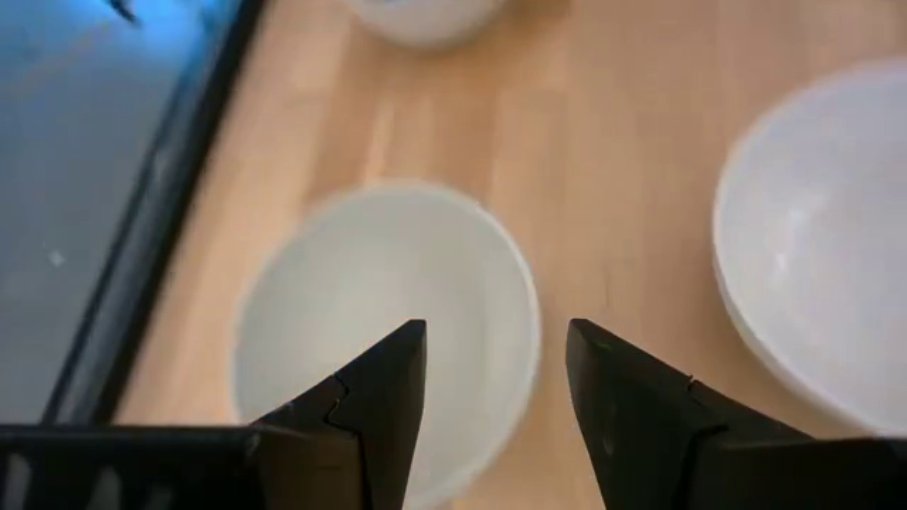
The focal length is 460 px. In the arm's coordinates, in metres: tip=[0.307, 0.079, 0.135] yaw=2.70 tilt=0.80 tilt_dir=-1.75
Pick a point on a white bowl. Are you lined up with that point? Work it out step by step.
White bowl: pixel (326, 312)
Spot straight below the gripper: (552, 405)
Error right in the image ~ -0.118 m
Error up in the image ~ 0.051 m
Image right, in the arm's axes = (cos(yaw), sin(yaw)) = (cos(2.70), sin(2.70)) = (-0.904, 0.427)
Image up, in the arm's axes = (-sin(yaw), cos(yaw)) = (-0.427, -0.904)
Move = error right * image right + error up * image up = -0.118 * (-0.904, 0.427) + 0.051 * (-0.427, -0.904) = (0.085, -0.096) m
Goal = tip + move = (0.307, 0.079) + (0.085, -0.096) = (0.392, -0.017) m
Distance to move = sqrt(0.085**2 + (-0.096)**2) = 0.128 m
Lined up (within 0.02 m)? 0.128 >= 0.02, so no
